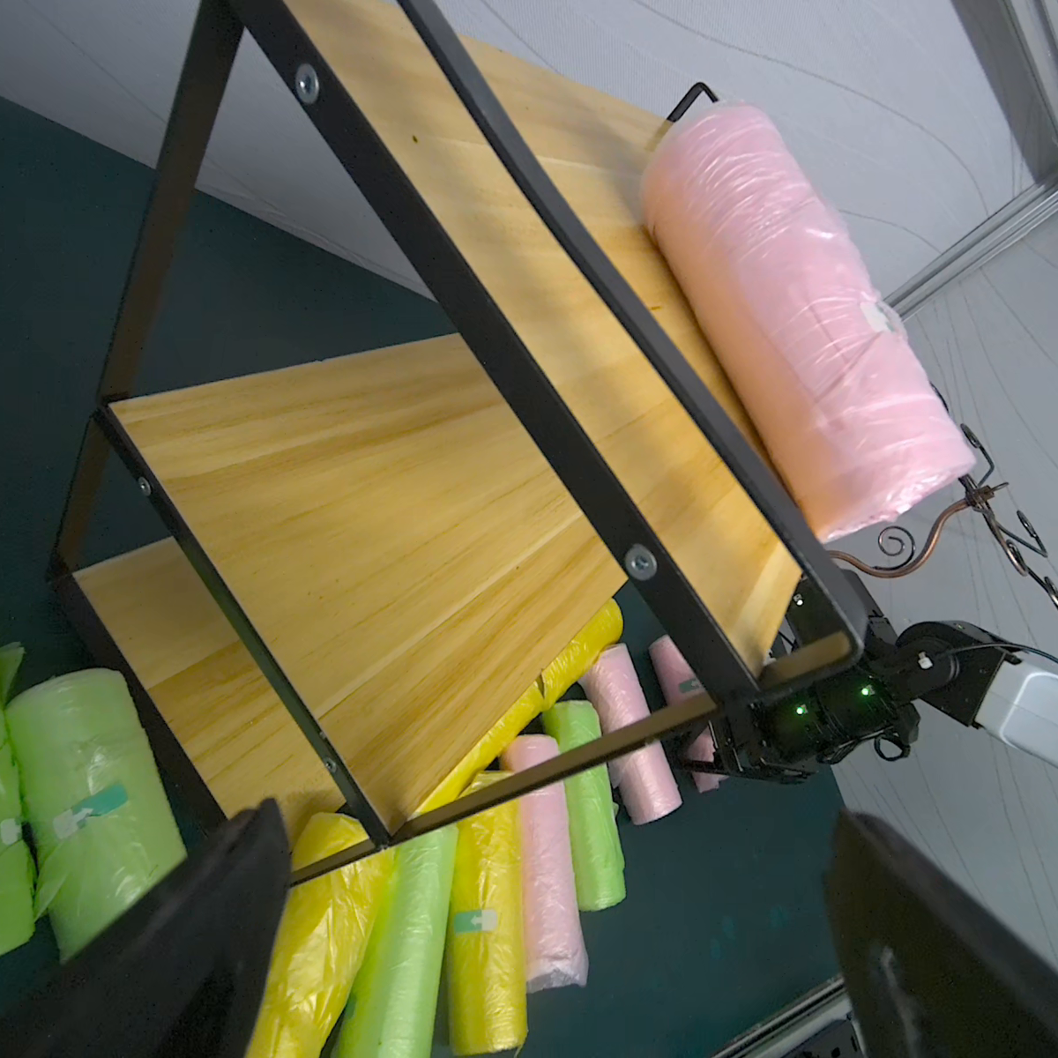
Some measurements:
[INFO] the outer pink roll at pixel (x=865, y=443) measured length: 13.5 cm
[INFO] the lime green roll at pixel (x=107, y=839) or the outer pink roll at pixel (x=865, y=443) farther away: the lime green roll
